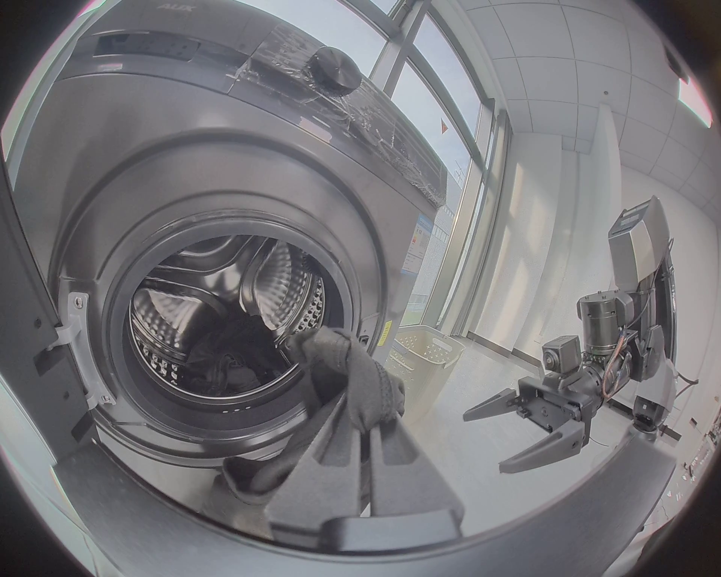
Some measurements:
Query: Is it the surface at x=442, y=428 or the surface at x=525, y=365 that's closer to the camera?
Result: surface at x=442, y=428
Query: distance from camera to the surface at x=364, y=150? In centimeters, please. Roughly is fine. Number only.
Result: 20
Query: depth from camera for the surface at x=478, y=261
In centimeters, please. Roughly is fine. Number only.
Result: 199
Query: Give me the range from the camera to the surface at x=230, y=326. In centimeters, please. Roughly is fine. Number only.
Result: 41
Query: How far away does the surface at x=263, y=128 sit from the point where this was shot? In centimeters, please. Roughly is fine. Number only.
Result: 13
